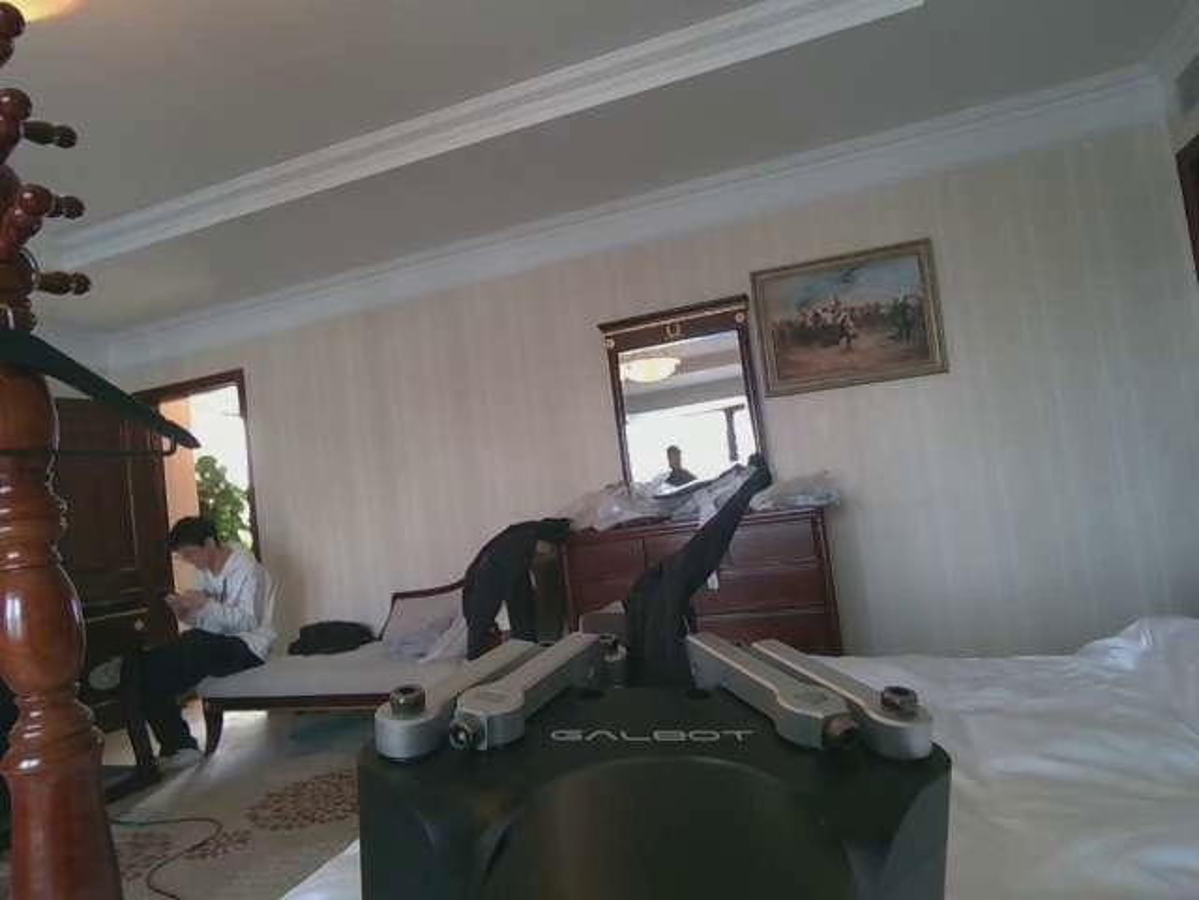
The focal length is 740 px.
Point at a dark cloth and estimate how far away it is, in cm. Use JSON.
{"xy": [197, 655], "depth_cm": 354.9}
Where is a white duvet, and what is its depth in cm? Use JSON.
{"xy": [1072, 749], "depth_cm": 95.1}
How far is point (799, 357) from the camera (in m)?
3.505
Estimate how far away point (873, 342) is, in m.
3.394
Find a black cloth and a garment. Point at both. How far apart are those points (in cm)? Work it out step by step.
Black cloth: at (323, 638), depth ≈ 403.5 cm
Garment: at (238, 610), depth ≈ 374.5 cm
Difference in the image plane ≈ 39.3 cm
Depth difference = 403.5 − 374.5 = 29.0 cm
Distance = √(difference in the image plane² + depth difference²) = √(39.3² + 29.0²) = 48.8 cm
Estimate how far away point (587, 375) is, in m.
3.853
